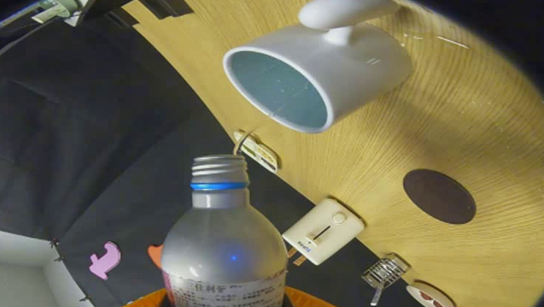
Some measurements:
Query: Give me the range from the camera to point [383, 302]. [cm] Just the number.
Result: 68.8
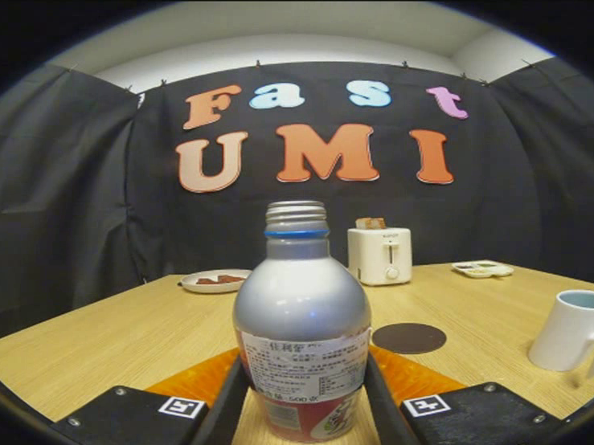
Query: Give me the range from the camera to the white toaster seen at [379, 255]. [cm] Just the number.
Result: 61.0
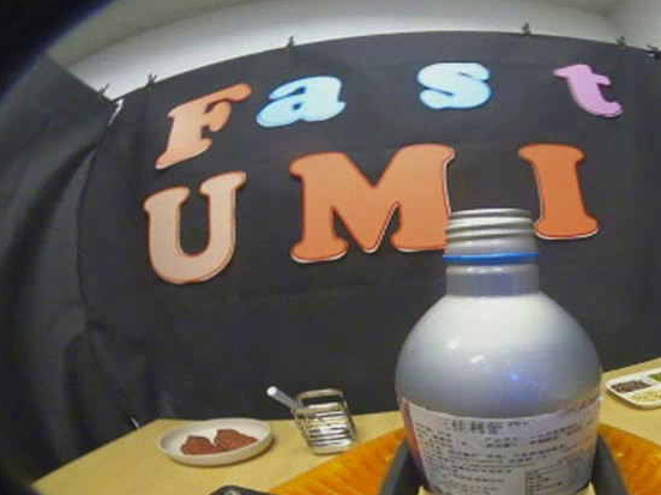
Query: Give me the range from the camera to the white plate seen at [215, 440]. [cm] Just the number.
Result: 59.8
